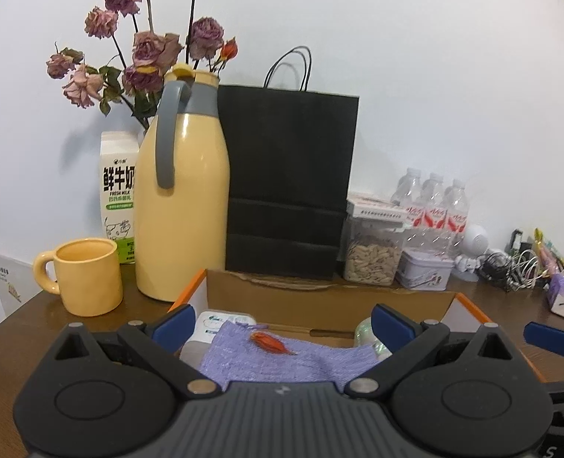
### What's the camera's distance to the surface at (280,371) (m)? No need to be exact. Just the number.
0.19

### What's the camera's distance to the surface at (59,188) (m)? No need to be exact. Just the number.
0.56

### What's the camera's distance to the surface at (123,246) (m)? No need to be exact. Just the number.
0.43

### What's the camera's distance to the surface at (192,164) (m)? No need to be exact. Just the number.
0.31

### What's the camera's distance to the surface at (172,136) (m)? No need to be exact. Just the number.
0.27

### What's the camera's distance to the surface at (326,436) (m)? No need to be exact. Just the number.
0.04

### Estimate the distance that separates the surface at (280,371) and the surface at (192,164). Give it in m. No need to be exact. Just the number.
0.25

